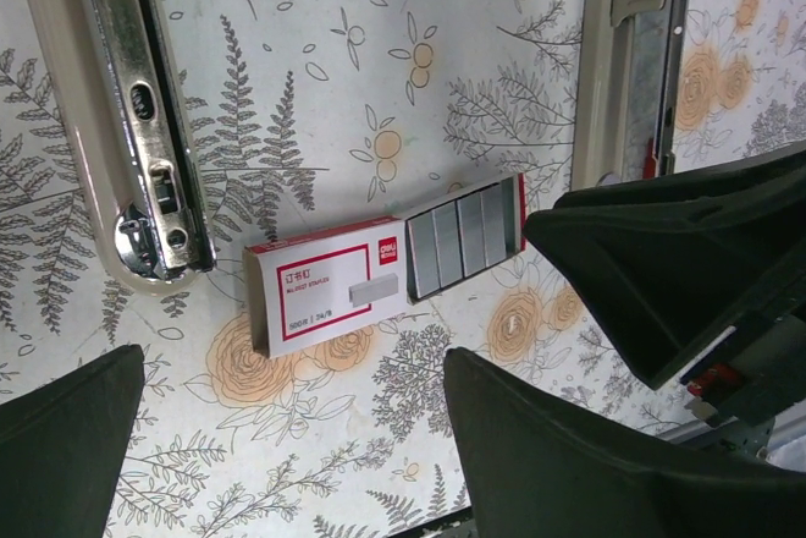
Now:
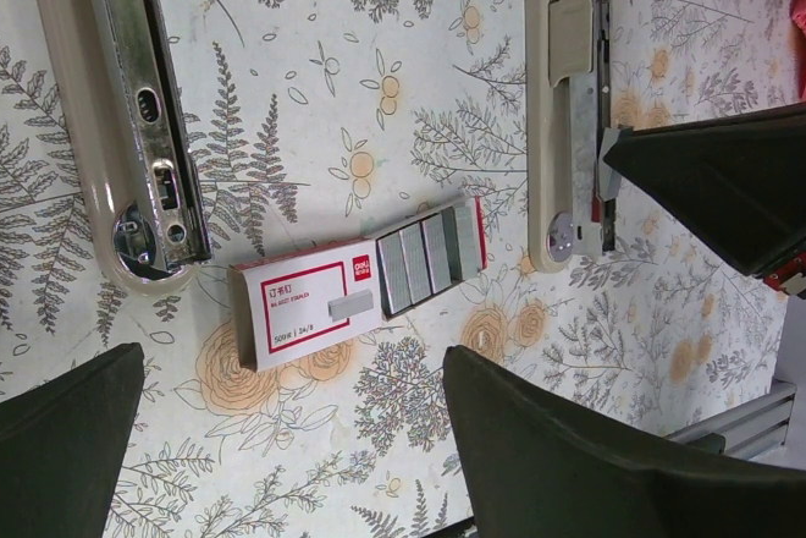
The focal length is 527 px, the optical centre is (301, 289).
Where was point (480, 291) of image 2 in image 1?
[514, 274]
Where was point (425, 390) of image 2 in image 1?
hidden
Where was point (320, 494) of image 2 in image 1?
[335, 480]
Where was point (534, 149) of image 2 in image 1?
[584, 114]
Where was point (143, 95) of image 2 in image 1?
[137, 90]
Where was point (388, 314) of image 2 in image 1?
[415, 298]
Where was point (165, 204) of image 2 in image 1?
[164, 208]
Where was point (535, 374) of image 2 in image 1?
[569, 359]
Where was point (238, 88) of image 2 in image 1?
[250, 66]
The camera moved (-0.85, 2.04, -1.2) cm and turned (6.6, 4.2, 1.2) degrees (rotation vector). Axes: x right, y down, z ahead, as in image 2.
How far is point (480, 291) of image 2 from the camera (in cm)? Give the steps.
Match in image 1: (514, 274)
Lens distortion: small
With the camera's turn undone = (514, 274) rotated by (-6.6, -4.2, -1.2) degrees = (471, 330)
Disparity in y = 330 - 291 = 39 px
Pixels from centre = 330 - 289 = 41 px
Depth = (focal length * move down - pixels from centre * move ahead) / disparity = (527 * 2.04 - 41 * (-1.2)) / 39 = (1075.08 - (-49.2)) / 39 = 1124.28 / 39 = 28.8 cm
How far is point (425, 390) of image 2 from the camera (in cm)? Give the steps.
Match in image 1: hidden, so can't triangulate
Depth by eye: about 27.0 cm
